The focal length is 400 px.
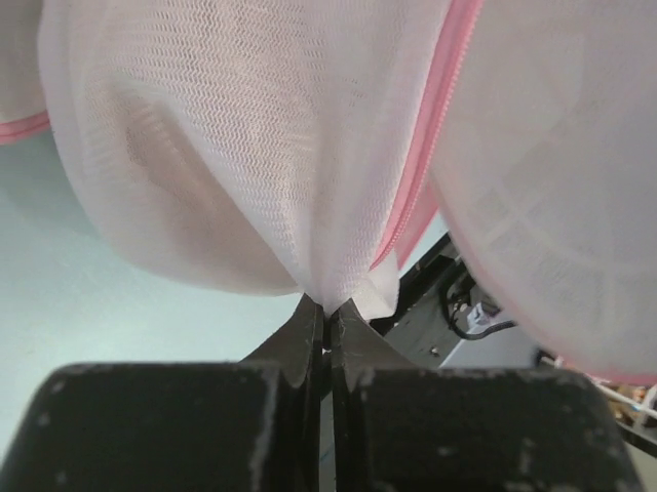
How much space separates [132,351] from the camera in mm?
211

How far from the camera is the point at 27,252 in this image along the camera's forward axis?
16.6 cm

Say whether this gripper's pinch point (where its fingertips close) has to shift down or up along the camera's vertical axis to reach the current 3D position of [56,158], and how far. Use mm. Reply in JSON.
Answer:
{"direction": "up", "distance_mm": 55}

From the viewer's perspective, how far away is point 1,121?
0.12 meters

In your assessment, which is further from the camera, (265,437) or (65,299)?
(65,299)

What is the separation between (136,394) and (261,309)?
9.17 inches

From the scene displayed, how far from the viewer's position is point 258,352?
85mm

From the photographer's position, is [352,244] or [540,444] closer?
[540,444]

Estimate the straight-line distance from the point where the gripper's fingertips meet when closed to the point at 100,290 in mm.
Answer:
117

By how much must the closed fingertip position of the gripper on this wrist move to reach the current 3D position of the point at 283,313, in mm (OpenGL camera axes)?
(-31, -27, -128)

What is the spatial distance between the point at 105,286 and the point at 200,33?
0.445 feet

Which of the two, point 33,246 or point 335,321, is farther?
point 33,246

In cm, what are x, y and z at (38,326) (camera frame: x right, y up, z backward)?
(-13.1, -3.5, -17.7)

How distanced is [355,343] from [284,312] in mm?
193

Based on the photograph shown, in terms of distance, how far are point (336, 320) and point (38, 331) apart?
15.2 cm

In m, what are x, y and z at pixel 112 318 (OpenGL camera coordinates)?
(-0.110, -0.034, -0.198)

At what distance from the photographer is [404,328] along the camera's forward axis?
15.21 inches

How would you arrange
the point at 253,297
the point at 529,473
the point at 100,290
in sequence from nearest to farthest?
the point at 529,473
the point at 100,290
the point at 253,297

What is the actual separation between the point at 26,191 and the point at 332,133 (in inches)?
5.13

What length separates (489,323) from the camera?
0.52 metres

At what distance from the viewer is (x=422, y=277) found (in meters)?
0.40

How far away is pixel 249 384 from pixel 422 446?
1.5cm

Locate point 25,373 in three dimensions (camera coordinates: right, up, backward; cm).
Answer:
(-13.9, -5.6, -18.0)

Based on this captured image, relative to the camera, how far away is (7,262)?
6.40 inches

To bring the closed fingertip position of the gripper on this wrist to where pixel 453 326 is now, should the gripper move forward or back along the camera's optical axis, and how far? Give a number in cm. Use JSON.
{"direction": "forward", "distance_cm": 29.6}

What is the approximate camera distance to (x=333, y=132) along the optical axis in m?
0.12

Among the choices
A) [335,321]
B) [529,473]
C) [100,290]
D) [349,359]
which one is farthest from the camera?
[100,290]
